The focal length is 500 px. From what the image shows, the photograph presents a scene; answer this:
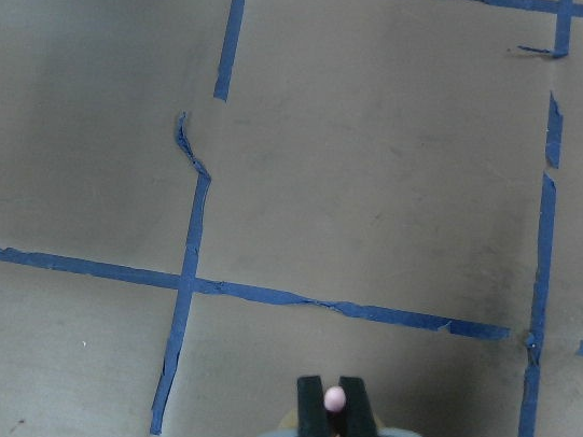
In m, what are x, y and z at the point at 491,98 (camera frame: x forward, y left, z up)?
(0.352, -0.142, 0.085)

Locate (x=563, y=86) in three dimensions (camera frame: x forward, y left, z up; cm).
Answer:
(35.1, -19.2, 9.3)

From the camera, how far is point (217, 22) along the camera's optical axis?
0.371 meters

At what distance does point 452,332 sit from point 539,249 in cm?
8.2

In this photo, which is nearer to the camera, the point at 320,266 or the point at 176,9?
the point at 320,266

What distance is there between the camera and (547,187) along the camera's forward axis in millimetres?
341

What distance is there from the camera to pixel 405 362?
1.077ft

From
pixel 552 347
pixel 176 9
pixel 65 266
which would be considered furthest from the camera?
pixel 176 9

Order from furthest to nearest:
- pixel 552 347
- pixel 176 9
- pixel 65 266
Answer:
pixel 176 9, pixel 65 266, pixel 552 347

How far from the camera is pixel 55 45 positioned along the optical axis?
375 millimetres

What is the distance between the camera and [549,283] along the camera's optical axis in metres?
0.331

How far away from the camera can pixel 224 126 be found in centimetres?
35.9

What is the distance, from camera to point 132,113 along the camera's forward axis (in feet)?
1.194

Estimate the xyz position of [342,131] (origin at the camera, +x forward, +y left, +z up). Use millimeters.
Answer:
(354, -36, 62)

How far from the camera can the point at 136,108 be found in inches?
14.34

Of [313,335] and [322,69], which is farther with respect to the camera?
[322,69]

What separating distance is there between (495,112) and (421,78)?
0.057 m

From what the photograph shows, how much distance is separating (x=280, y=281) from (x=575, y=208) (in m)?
0.208

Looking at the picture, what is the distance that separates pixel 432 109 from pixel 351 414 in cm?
27.0

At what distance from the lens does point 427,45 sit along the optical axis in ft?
1.182

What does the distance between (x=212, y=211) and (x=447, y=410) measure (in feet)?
0.677

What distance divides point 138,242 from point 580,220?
304 millimetres

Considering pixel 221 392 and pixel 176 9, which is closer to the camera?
pixel 221 392
